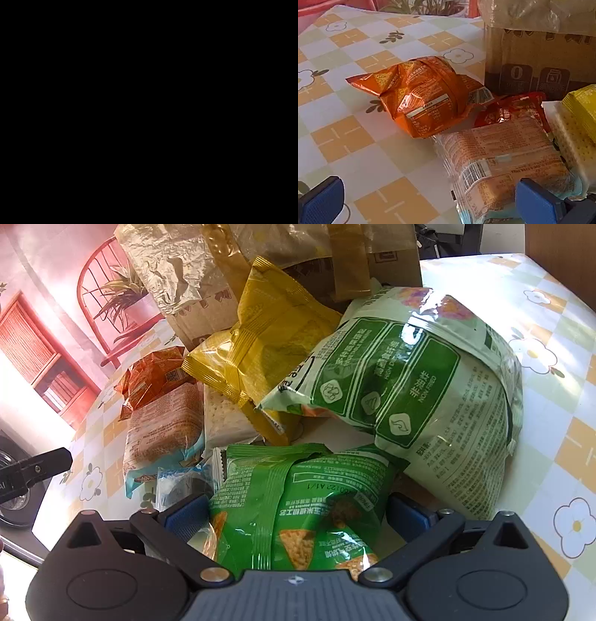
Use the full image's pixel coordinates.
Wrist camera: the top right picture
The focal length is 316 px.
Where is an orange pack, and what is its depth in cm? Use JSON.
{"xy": [422, 96], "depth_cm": 30.0}
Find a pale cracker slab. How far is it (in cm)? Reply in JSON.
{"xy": [582, 156], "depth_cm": 25.2}
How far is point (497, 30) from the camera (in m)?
0.31
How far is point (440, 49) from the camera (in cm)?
46.6
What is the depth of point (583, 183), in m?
0.24
